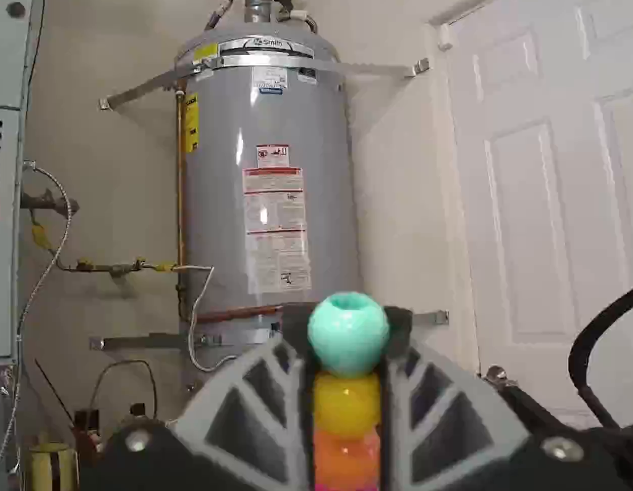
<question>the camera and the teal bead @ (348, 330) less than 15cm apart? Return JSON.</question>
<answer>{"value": true}</answer>
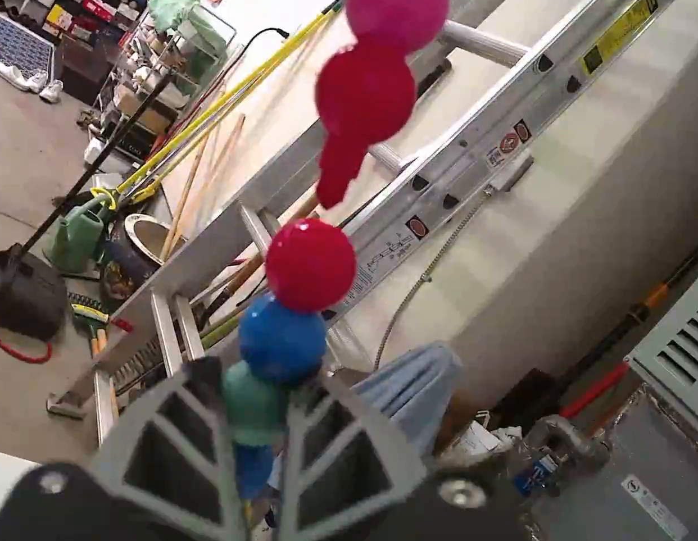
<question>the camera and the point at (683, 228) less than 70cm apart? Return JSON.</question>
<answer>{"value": false}</answer>
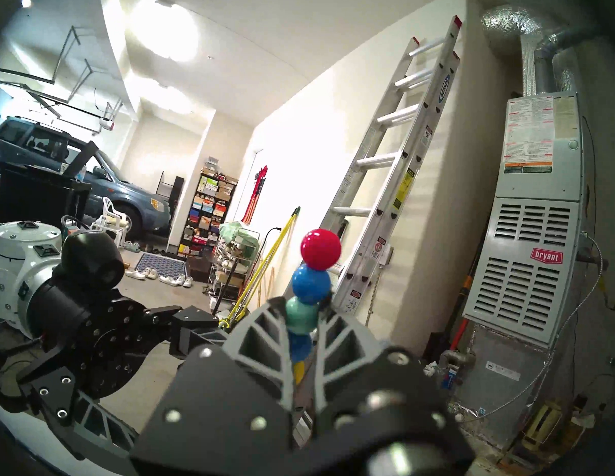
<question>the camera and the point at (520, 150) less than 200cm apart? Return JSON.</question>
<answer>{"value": true}</answer>
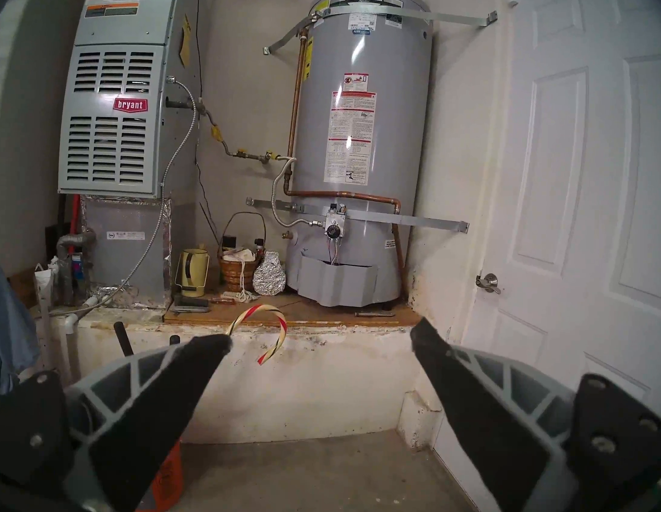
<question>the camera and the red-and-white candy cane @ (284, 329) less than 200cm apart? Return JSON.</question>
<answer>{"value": true}</answer>
